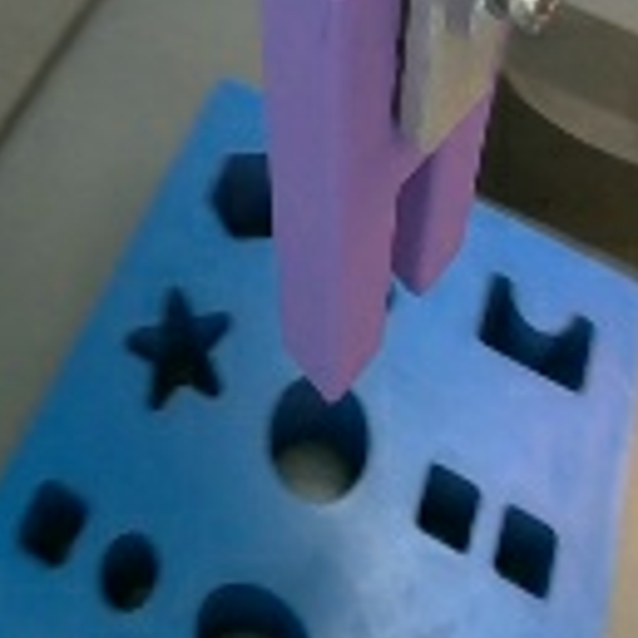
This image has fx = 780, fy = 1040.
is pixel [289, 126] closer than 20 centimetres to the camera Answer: yes
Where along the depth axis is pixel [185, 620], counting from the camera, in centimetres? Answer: Looks like 29.1 centimetres.
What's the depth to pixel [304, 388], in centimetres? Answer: 33.7 centimetres from the camera.
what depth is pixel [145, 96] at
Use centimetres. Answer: 45.2 centimetres.
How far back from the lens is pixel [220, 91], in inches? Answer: 15.4 inches.
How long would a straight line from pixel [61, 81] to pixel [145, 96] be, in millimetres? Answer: ~51 millimetres
